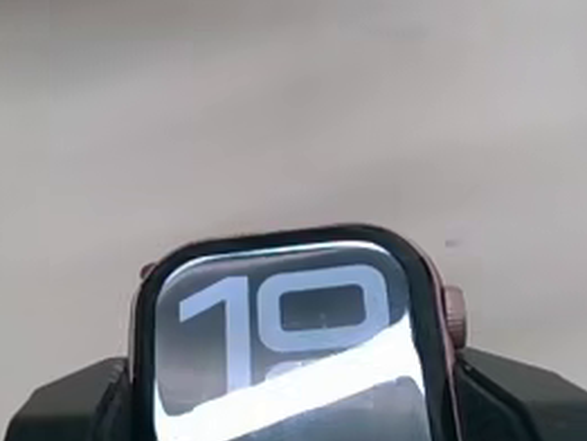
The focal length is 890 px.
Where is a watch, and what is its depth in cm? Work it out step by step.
Pixel: (295, 406)
Endpoints: (136, 409), (455, 409)
Size in pixels = 455 - 136 = 319 px
Real size ≈ 3.1 cm
Distance = focal length · real size / size in pixels = 890 · 3.1 / 319 = 8.6 cm
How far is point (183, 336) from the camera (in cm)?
9.4
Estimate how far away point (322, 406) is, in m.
0.087
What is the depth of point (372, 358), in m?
0.089
